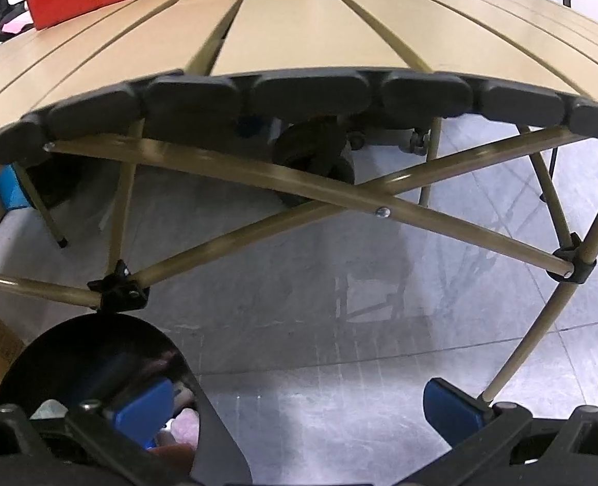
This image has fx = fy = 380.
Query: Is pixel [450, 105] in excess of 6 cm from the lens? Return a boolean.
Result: True
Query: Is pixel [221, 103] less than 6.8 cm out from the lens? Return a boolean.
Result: False
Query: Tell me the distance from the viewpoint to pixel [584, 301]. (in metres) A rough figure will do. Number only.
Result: 0.61
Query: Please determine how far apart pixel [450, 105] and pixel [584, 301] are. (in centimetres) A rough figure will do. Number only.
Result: 75
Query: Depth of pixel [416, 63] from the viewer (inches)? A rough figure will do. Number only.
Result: 4
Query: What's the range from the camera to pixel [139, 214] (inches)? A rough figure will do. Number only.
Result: 33
